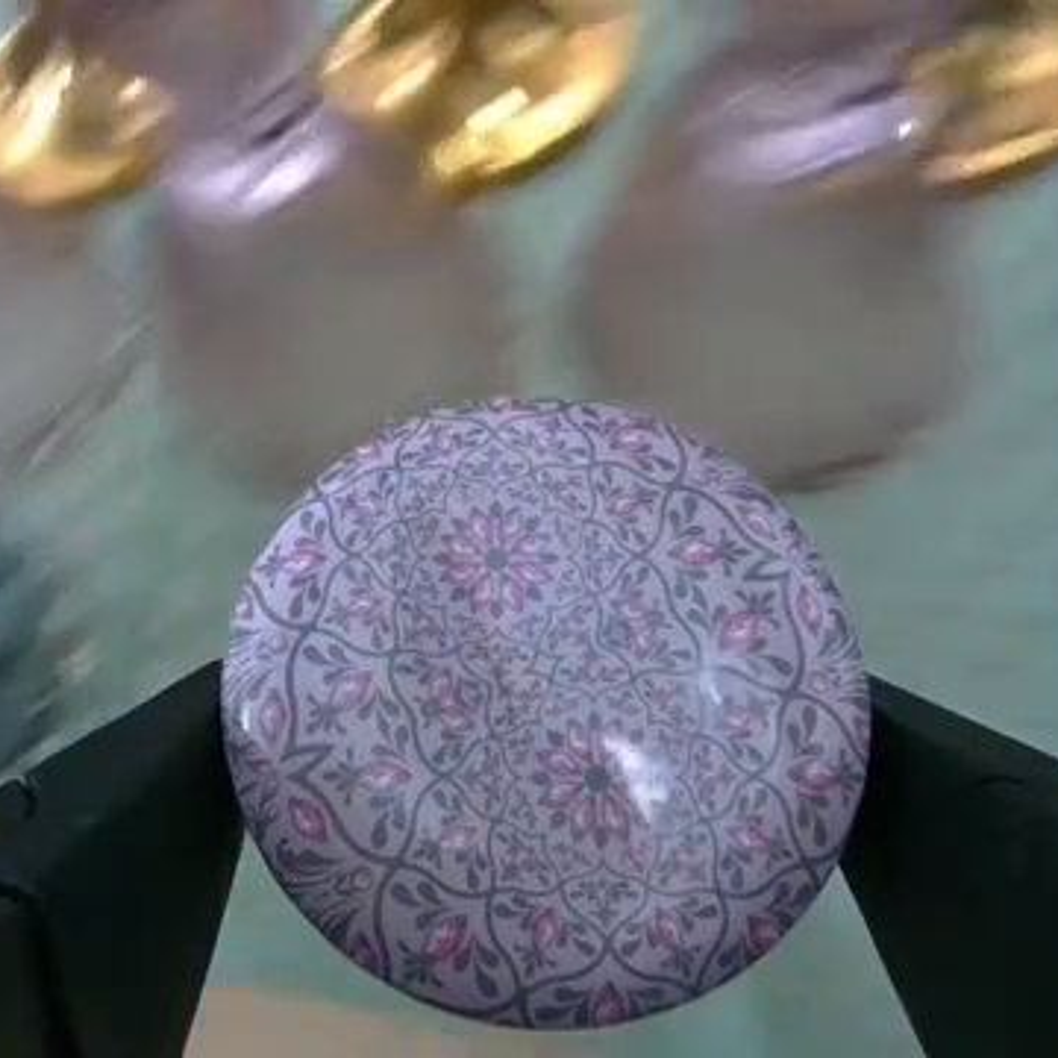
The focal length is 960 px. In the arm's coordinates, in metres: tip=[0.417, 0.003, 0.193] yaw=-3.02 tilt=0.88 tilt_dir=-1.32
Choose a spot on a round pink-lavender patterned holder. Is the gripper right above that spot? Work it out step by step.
Round pink-lavender patterned holder: pixel (545, 747)
Where the gripper would land: (537, 704)
Error right in the image ≈ 0.002 m
Error up in the image ≈ -0.013 m
Image right, in the arm's axes = (cos(yaw), sin(yaw)) = (cos(-3.02), sin(-3.02)) = (-0.993, -0.121)
Image up, in the arm's axes = (-sin(yaw), cos(yaw)) = (0.121, -0.993)
Move = error right × image right + error up × image up = 0.002 × (-0.993, -0.121) + (-0.013) × (0.121, -0.993) = (-0.004, 0.013) m
Target = tip + move = (0.417, 0.003) + (-0.004, 0.013) = (0.413, 0.016) m
Length of the move = √((-0.004)² + 0.013²) = 0.014 m
Lined up (within 0.02 m)? 0.014 < 0.02, so yes
